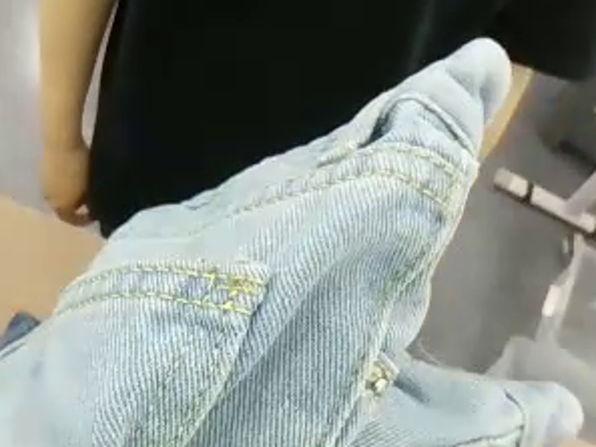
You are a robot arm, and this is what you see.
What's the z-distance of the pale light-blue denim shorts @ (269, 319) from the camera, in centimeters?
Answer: 13.0cm
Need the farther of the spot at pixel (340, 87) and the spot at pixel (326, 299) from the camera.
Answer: the spot at pixel (340, 87)
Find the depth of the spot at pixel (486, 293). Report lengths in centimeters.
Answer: 186.5cm
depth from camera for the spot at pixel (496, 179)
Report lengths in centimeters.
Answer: 207.7cm
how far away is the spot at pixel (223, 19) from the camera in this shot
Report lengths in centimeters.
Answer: 57.9cm
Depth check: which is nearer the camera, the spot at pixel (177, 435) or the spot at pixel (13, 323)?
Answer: the spot at pixel (177, 435)
